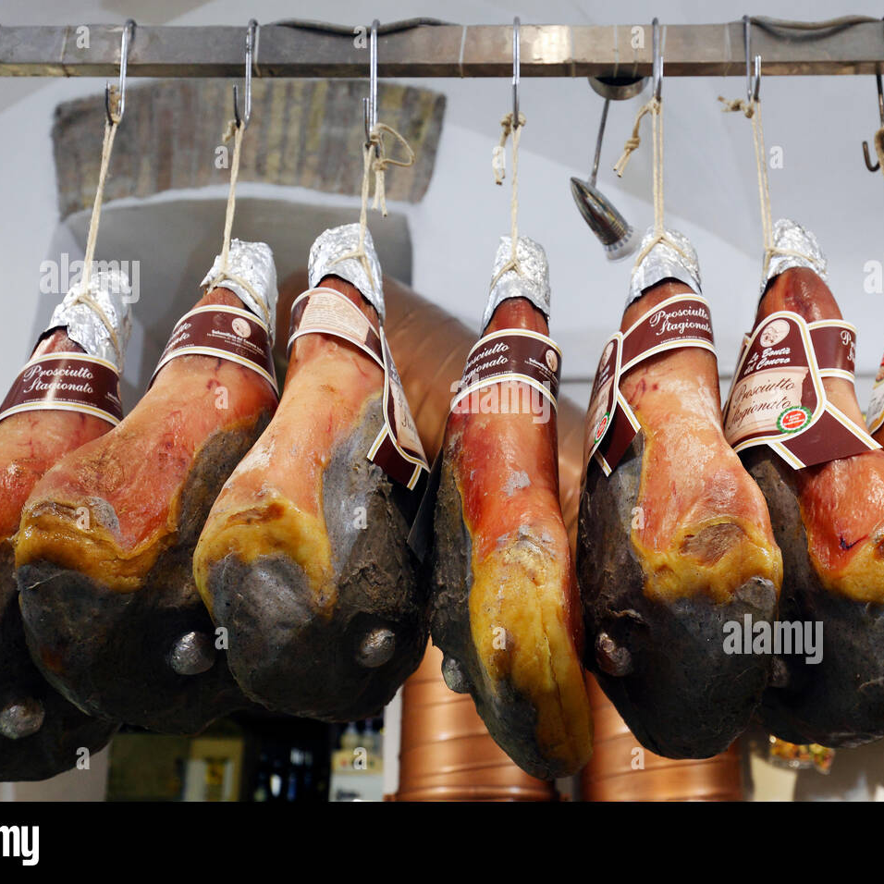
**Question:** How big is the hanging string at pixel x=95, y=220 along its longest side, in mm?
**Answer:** about 277 mm

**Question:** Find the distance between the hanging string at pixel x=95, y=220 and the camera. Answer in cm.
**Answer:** about 146.7 cm

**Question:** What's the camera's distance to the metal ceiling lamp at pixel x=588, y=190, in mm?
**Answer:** about 1788 mm

